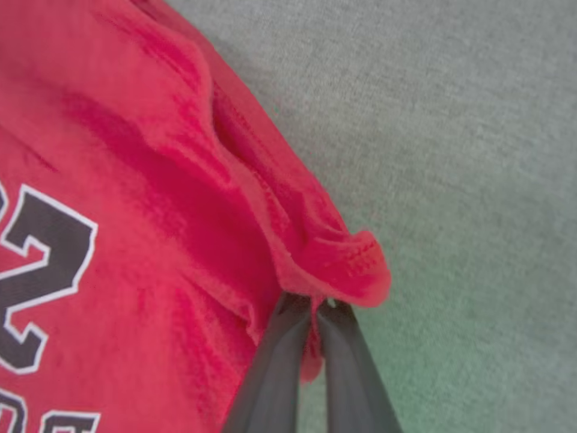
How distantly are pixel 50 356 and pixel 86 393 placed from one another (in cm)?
2.3

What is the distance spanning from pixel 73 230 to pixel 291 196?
0.10 m

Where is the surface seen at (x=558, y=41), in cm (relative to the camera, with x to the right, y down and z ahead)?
(11.2, -7.3, 11.0)

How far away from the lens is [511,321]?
104 millimetres

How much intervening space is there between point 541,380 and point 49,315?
200 millimetres

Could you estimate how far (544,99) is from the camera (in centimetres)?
10.8

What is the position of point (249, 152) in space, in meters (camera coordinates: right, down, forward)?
(-0.015, -0.025, 0.115)

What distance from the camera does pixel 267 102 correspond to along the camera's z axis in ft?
0.40

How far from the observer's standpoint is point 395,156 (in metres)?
0.11

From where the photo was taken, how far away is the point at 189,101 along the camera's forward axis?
11.7 centimetres

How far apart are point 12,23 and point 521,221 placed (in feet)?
0.80

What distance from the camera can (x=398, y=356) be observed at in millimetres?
108

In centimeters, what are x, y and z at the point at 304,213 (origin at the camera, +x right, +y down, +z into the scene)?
(0.6, -0.1, 10.8)

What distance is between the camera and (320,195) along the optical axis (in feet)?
0.37

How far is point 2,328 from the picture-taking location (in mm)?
131

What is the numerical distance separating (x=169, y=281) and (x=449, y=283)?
0.11 metres

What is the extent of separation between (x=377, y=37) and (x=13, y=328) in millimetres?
199

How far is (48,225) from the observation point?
0.13 m
